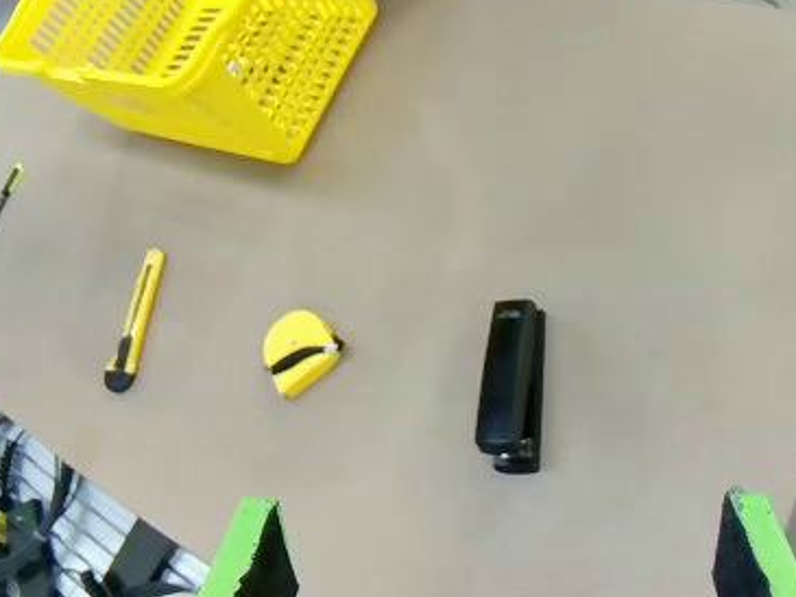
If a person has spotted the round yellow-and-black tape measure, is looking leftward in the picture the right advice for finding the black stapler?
No
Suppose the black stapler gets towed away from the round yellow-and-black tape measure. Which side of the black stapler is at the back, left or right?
Left
